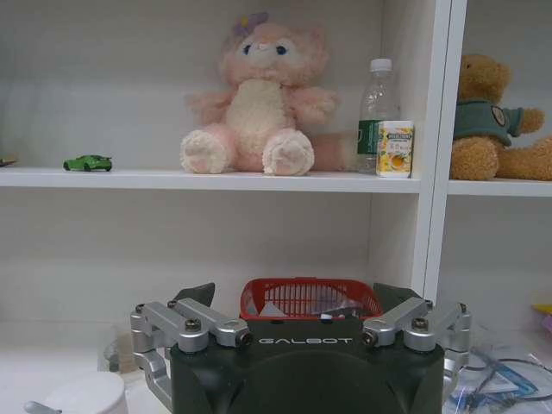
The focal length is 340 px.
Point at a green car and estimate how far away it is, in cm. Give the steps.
Position in the image: (88, 163)
Opposite edges: (63, 163), (111, 163)
Size in pixels = 111 - 63 = 48 px
Actual size ≈ 7.8 cm
Depth = focal length × actual size / size in pixels = 340 × 7.8 / 48 = 55.2 cm
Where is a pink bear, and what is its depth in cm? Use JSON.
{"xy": [255, 95], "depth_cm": 55.1}
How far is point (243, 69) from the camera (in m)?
0.560
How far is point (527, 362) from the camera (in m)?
0.591
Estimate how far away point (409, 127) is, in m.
0.474
